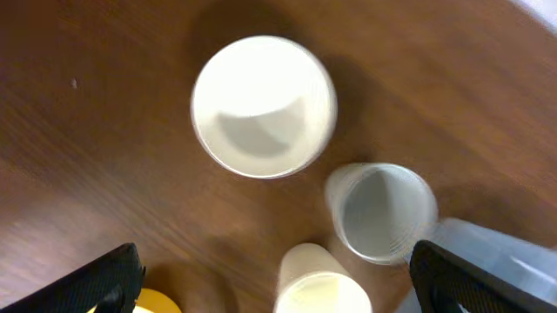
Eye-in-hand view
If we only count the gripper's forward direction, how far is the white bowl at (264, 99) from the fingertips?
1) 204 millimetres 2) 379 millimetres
1

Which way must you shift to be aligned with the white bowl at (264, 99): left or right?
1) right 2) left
2

